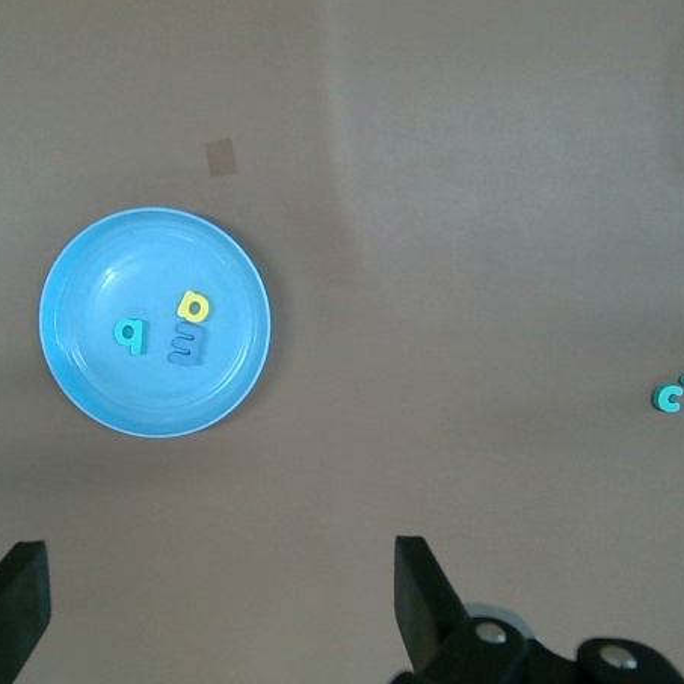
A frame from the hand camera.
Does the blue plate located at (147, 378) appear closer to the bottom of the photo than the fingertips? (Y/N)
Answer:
N.
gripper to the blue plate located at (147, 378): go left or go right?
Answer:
Left.
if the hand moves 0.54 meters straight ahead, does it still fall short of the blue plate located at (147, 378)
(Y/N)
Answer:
N.
